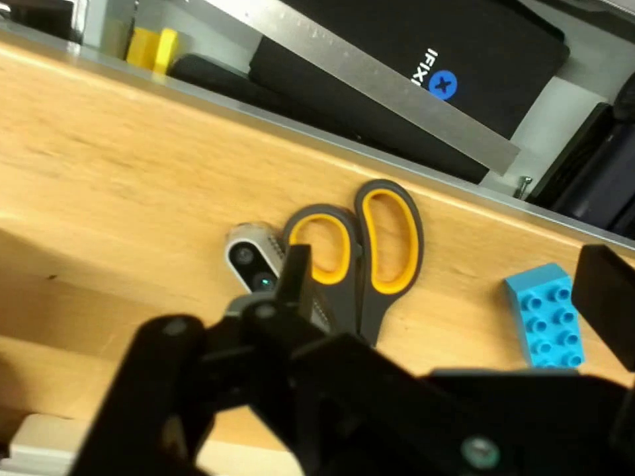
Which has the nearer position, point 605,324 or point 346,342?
point 346,342

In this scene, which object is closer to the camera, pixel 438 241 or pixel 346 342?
pixel 346 342

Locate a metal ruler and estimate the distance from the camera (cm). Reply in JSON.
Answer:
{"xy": [388, 89], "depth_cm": 36.9}

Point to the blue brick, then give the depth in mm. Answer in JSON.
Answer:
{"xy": [542, 317], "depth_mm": 281}

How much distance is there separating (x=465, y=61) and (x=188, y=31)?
208mm

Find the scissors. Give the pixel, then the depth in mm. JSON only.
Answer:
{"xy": [376, 301], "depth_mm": 275}

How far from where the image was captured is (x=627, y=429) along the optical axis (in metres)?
0.069

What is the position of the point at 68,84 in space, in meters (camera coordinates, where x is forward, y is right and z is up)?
(0.244, -0.118, 0.073)

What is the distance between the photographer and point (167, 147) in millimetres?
254

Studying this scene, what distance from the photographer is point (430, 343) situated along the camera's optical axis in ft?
1.013

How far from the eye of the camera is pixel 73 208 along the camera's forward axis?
267 mm

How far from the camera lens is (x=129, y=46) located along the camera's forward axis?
356 mm

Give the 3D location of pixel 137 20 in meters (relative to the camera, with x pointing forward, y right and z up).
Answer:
(0.363, -0.129, 0.157)

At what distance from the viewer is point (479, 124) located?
1.229ft

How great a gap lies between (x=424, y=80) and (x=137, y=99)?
215mm

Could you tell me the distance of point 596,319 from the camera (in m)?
0.141

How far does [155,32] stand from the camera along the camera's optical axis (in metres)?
0.365

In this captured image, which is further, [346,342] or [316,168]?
[316,168]

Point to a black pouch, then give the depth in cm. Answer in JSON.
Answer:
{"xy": [501, 67], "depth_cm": 35.8}

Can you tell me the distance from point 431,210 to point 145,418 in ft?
0.714

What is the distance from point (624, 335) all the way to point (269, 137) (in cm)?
18.3
